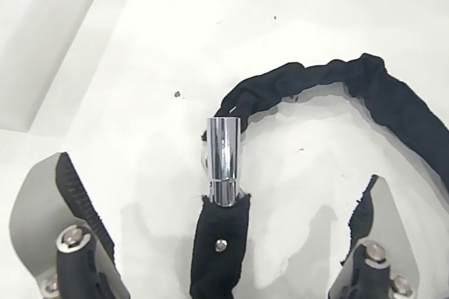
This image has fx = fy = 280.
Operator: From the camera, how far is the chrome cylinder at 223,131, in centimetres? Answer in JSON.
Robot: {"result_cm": 15.2}
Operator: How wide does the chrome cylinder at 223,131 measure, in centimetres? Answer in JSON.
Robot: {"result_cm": 1.8}
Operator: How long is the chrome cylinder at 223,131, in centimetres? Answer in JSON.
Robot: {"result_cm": 4.8}
